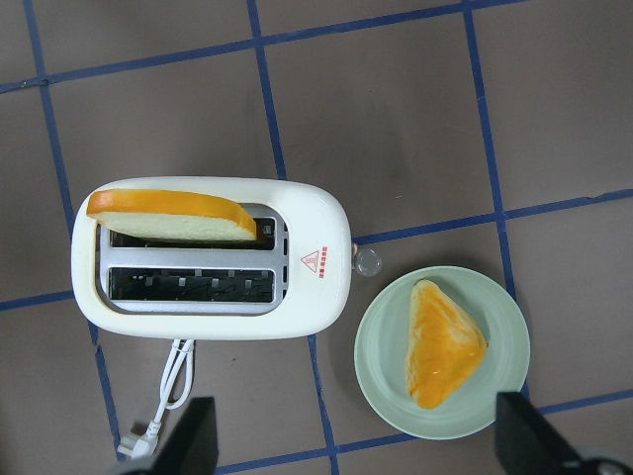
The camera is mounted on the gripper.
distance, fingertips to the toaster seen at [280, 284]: 8.3in
